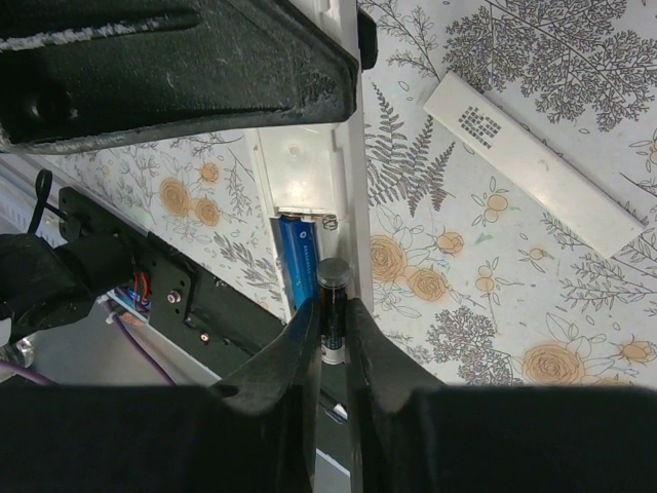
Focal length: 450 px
> Tell the distance of the fingers tips to the blue battery seen at (297, 230). (in cm) Answer in a sentence.
The straight-line distance between the gripper tips and the blue battery seen at (297, 230) is 3 cm.
